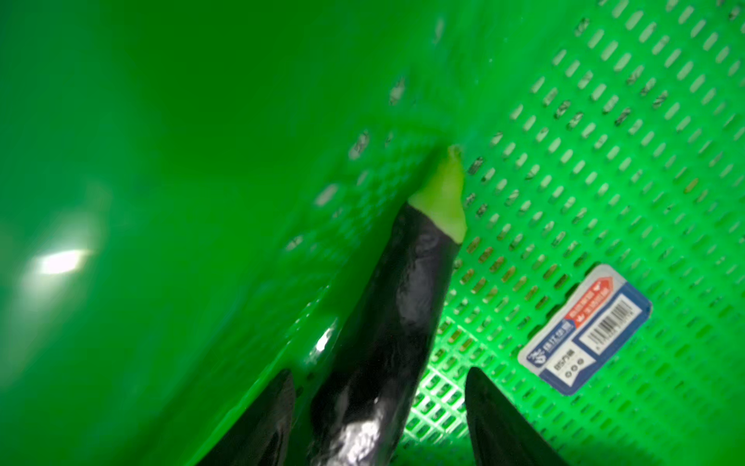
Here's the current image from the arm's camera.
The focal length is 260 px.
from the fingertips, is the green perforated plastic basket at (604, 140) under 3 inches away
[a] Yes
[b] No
[b] No
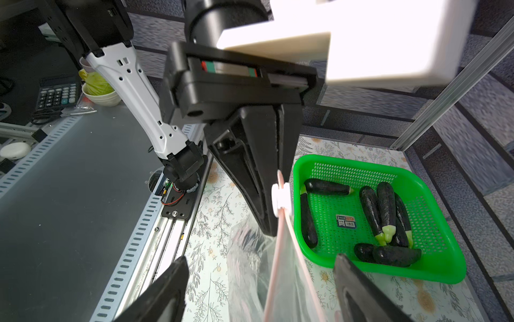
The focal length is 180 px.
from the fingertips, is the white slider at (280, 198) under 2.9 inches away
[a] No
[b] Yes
[b] Yes
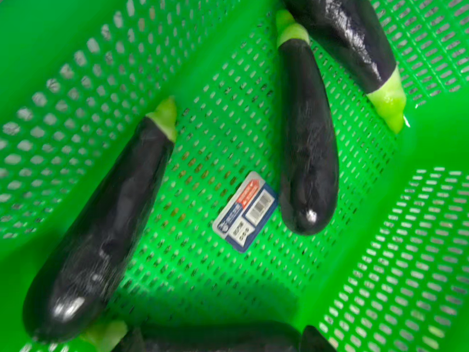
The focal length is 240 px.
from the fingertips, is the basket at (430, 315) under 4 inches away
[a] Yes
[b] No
[b] No
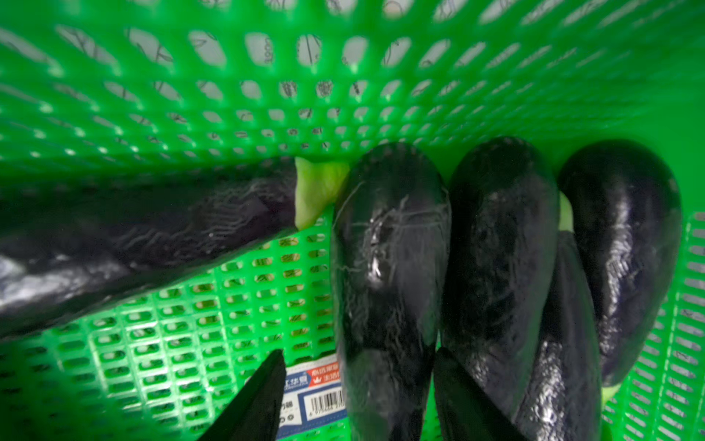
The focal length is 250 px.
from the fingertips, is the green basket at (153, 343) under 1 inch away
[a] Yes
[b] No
[b] No
